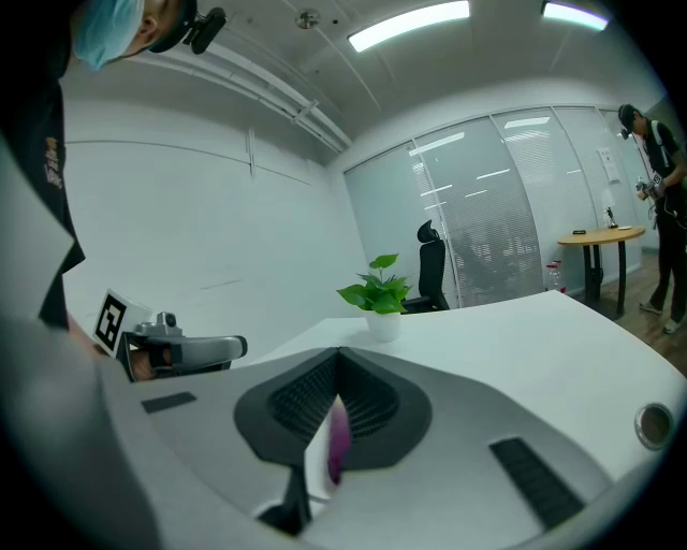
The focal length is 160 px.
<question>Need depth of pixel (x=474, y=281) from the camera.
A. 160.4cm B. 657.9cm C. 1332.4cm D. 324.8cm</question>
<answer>A.</answer>
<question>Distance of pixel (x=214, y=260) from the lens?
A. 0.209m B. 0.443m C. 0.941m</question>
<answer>C.</answer>
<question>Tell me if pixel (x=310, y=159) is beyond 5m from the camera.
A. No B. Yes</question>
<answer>A.</answer>
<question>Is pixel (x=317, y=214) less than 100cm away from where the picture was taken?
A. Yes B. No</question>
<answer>B.</answer>
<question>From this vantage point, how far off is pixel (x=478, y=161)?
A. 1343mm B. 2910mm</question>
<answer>A.</answer>
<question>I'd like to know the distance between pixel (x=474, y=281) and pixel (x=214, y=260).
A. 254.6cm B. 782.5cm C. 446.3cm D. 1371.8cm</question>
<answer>A.</answer>
